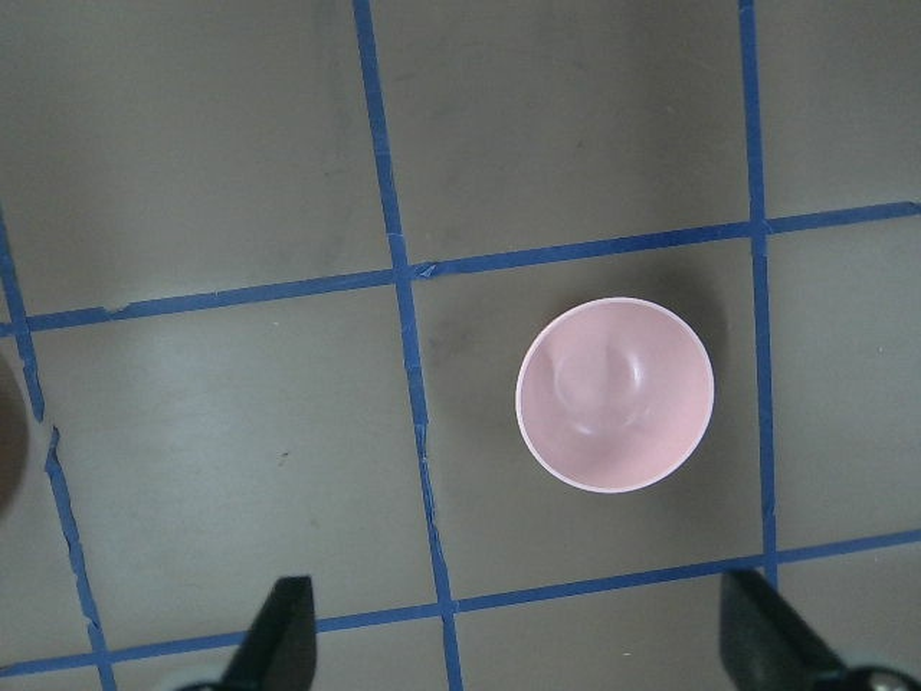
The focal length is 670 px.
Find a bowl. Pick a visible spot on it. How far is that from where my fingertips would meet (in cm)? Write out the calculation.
Where the fingertips would meet: at (513, 588), depth ≈ 16.0 cm
Bowl: at (615, 377), depth ≈ 44.7 cm
Forward = object depth - fingertip depth = 44.7 - 16.0 = 28.7 cm
Right of the fingertips ≈ 9.0 cm
Down from the fingertips ≈ -3.8 cm
Distance = sqrt(forward^2 + right^2 + down^2) = sqrt(28.7^2 + 9.0^2 + (-3.8)^2) = 30.3 cm
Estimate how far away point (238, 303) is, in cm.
42.6
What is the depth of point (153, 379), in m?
0.432
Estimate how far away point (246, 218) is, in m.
0.417
